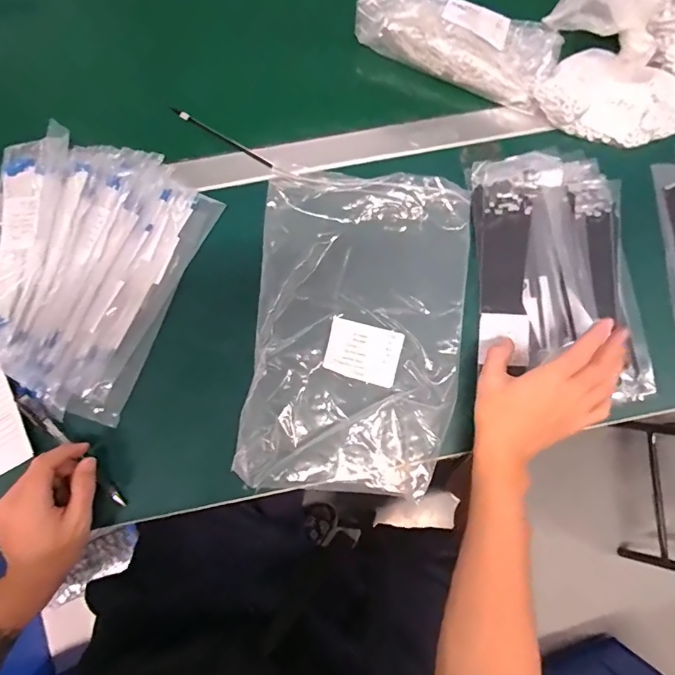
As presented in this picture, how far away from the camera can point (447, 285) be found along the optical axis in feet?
1.625

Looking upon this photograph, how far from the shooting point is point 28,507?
42.3 centimetres

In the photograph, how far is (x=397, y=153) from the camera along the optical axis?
53.1 centimetres

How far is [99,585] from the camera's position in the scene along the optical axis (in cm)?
51.1

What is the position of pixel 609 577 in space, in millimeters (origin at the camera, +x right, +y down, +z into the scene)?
(662, 582, 1066)

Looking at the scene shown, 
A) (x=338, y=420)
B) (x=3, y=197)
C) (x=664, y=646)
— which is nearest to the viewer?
(x=338, y=420)

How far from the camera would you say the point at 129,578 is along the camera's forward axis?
0.525 m

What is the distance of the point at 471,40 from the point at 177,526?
68.2 centimetres

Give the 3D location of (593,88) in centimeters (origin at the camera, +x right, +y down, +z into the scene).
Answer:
(29.0, -28.2, 49.3)

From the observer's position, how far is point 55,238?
1.637 ft

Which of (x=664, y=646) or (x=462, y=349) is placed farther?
(x=664, y=646)

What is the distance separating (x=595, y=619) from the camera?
1047 mm

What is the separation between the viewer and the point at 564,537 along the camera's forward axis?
3.633 feet

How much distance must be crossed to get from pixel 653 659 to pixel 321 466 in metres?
1.135

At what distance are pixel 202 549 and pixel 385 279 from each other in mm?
396

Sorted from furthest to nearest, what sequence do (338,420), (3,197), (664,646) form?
1. (664,646)
2. (3,197)
3. (338,420)

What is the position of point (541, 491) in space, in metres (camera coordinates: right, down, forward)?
(0.521, 0.392, 1.123)

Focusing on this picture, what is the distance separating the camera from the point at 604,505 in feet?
3.614

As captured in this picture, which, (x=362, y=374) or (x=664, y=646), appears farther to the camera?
(x=664, y=646)

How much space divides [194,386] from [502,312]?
34.8 centimetres

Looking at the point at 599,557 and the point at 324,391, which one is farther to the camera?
the point at 599,557

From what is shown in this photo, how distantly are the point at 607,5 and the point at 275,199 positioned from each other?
1.375 feet

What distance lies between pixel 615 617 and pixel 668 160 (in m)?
1.060
